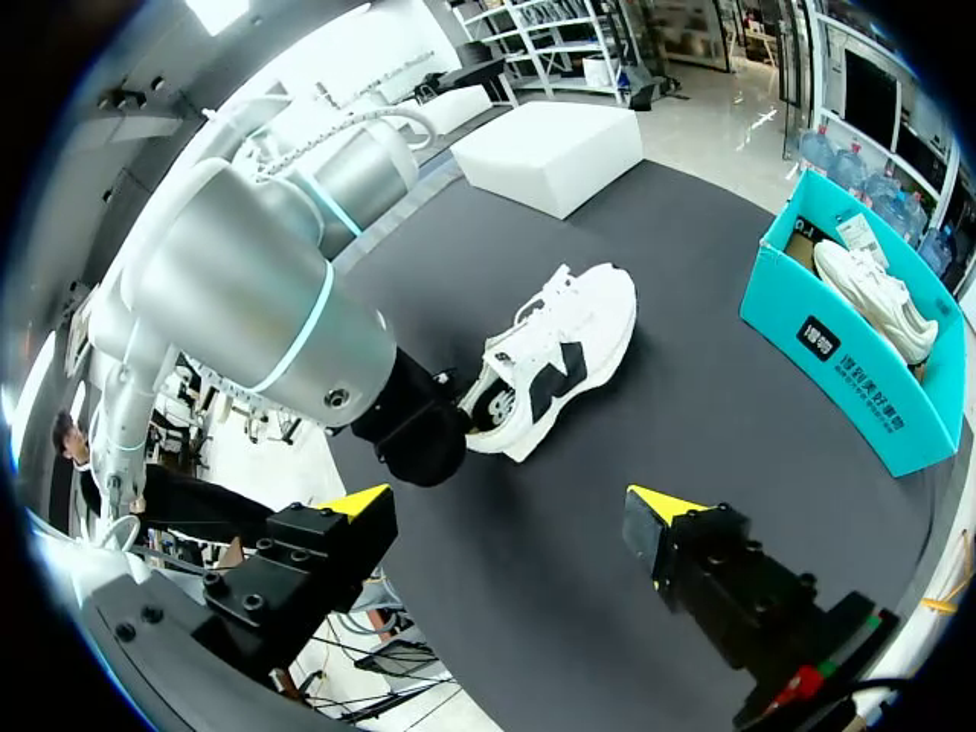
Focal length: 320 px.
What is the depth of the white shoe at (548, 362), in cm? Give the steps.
True size ≈ 11.7 cm
Endpoints: (512, 325), (580, 394)
Apparent size = √((580 - 512)² + (394 - 325)²) = 97 px
Distance from the camera = focal length · true size / apparent size = 320 · 11.7 / 97 = 38.6 cm
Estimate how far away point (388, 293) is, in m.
0.716
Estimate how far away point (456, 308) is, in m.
0.599
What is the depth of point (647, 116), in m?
2.029
